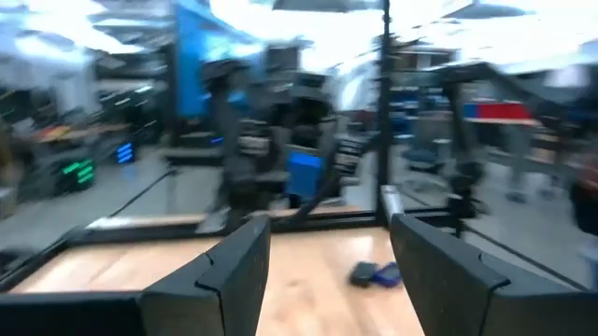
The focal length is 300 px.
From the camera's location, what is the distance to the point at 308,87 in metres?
0.466

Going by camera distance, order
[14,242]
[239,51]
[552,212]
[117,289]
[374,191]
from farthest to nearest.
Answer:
[552,212] > [14,242] > [239,51] > [374,191] > [117,289]

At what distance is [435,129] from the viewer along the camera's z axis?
167.32 inches

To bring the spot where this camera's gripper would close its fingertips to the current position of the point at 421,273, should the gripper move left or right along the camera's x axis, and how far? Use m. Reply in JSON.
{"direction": "right", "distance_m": 0.023}

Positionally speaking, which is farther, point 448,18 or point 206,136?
point 448,18

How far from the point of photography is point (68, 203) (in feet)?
12.185

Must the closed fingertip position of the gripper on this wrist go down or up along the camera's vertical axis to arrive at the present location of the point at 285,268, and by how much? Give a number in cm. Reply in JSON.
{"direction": "down", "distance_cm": 16.2}

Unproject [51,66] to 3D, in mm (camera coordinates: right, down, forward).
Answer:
(-3810, -1595, 4566)

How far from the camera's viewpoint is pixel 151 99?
5.357 meters

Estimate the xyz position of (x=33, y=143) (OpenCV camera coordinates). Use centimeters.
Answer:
(-352.7, -36.6, 393.3)

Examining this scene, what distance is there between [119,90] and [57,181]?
6.158 feet

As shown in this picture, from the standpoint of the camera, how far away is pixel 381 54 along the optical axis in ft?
2.245

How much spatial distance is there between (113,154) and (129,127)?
0.545 meters

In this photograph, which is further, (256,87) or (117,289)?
(256,87)

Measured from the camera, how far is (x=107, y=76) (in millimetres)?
5016

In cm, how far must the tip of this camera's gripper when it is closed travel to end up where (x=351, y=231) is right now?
64.5

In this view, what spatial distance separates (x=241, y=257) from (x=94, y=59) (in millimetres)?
6149

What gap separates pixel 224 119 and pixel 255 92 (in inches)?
4.87

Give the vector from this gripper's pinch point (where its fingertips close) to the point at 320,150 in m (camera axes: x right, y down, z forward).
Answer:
(0.017, -0.048, 0.328)

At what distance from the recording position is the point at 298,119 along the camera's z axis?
0.450m

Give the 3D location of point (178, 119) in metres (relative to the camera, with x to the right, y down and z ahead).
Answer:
(-0.444, -0.189, 1.092)

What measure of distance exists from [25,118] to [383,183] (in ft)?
16.722

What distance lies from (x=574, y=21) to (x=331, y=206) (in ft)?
15.080

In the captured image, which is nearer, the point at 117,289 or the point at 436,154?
the point at 117,289

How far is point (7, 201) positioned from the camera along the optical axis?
347.0 cm

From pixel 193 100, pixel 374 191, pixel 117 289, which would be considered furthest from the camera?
pixel 193 100

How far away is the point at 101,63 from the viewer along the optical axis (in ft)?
16.195
